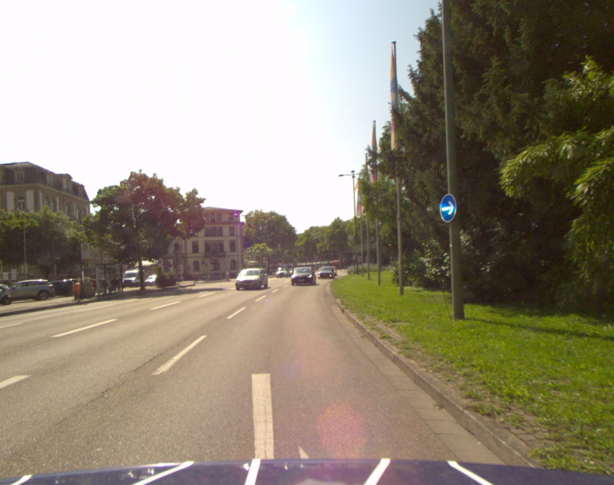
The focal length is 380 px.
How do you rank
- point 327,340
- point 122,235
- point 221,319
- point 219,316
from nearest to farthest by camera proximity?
point 327,340 < point 221,319 < point 219,316 < point 122,235

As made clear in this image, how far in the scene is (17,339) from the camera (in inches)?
348

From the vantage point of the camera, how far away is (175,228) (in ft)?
110

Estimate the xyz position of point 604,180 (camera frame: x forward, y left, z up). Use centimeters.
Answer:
(607, -408, 83)

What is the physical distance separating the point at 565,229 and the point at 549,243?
64 centimetres

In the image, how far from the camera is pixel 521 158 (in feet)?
29.4

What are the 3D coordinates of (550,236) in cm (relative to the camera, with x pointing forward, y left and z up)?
(1040, -587, 10)

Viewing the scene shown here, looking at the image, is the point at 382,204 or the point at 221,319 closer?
the point at 221,319

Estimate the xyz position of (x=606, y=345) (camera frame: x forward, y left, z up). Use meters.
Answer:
(6.46, -4.51, -1.61)

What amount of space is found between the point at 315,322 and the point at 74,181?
65949mm

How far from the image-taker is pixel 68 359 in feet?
21.4

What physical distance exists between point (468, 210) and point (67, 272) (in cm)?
5534

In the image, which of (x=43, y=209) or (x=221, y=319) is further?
(x=43, y=209)

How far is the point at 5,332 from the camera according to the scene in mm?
10170

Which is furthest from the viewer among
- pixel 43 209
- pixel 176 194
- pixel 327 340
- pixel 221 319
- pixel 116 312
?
pixel 43 209

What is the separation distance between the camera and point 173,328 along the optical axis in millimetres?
10055

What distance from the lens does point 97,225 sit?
29114 mm

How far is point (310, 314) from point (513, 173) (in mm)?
7421

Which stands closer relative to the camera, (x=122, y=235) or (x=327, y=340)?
(x=327, y=340)

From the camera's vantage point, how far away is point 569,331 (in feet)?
23.9

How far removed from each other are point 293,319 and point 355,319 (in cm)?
196

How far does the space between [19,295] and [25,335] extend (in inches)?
838

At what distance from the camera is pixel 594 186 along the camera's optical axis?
612 cm
